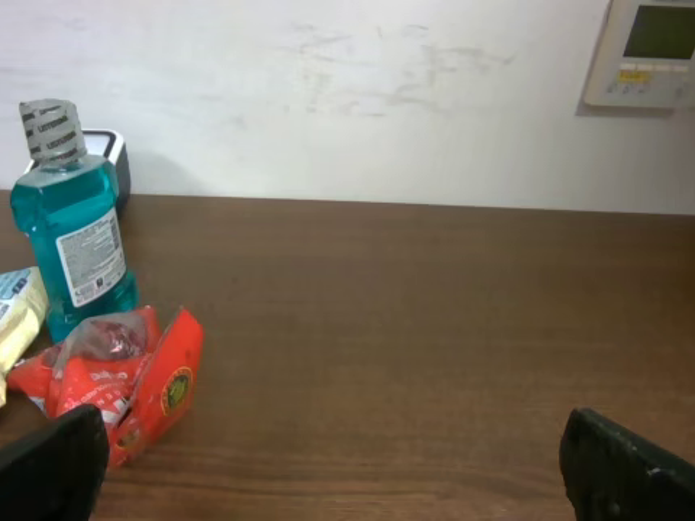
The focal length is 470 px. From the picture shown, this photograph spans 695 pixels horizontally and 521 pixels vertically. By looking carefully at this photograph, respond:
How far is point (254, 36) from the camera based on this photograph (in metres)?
0.521

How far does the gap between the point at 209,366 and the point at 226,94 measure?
349 mm

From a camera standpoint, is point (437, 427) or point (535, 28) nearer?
point (437, 427)

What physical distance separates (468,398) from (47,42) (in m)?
0.575

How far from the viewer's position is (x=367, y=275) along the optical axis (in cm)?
46.6

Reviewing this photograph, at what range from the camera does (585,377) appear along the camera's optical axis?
36.2cm

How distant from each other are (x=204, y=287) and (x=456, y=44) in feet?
1.270

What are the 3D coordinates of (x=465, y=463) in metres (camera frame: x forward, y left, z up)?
(0.286, -0.071, -0.123)

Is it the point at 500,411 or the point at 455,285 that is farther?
the point at 455,285

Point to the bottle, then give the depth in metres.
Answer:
(71, 217), 0.301 metres

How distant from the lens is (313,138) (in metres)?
0.584

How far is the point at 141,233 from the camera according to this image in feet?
1.682

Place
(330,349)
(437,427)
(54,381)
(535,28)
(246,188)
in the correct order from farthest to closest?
1. (246,188)
2. (535,28)
3. (330,349)
4. (437,427)
5. (54,381)

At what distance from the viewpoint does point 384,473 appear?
27.6 centimetres

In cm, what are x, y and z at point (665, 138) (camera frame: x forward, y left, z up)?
(60.4, -40.3, 15.5)

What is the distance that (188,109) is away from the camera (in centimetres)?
55.8

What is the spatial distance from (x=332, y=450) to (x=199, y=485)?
0.260 feet

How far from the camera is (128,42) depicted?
518 millimetres
